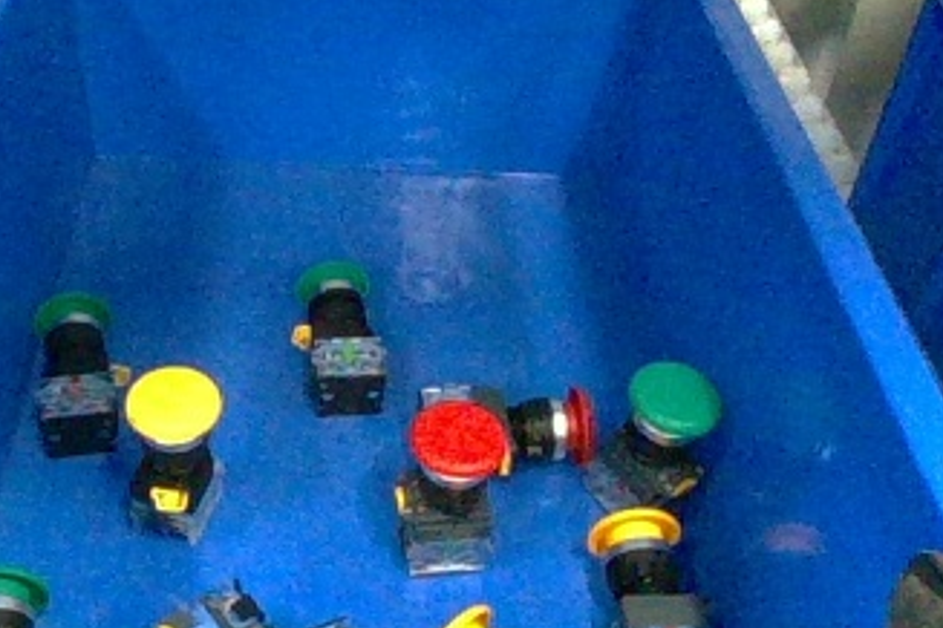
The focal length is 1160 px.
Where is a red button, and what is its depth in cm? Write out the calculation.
Position in the image: (462, 436)
Opposite edges: (410, 443), (511, 443)
Span in pixels = 511 - 410 = 101 px
Real span ≈ 4.1 cm
Depth = focal length * real span / span in pixels = 1160 * 4.1 / 101 = 47.1 cm
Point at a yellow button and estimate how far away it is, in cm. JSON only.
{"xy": [174, 404], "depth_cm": 47.4}
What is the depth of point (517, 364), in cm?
59.0
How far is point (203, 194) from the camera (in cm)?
70.7
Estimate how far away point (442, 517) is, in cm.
48.1
